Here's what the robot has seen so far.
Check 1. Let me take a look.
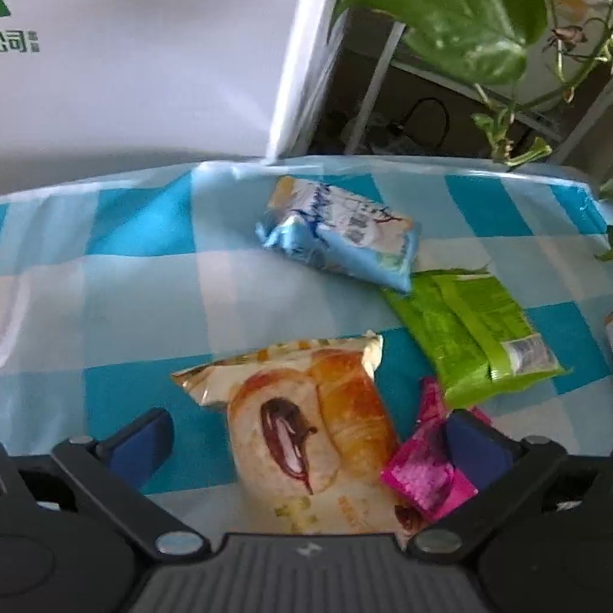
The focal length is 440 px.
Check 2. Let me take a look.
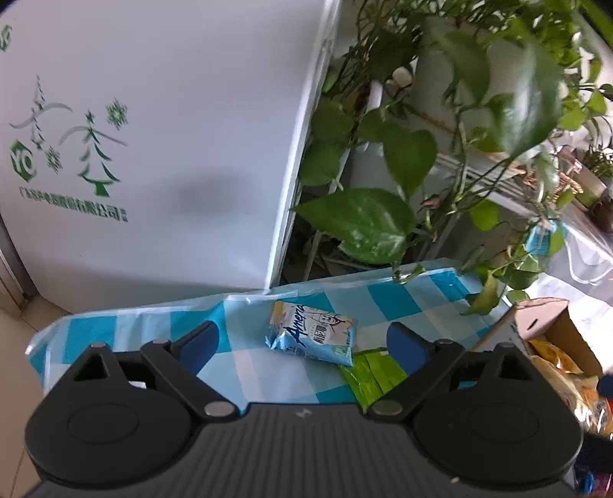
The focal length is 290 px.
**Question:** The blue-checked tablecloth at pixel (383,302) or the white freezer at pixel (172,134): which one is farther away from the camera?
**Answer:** the blue-checked tablecloth

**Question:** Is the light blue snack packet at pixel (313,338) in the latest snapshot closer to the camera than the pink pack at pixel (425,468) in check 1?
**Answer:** no

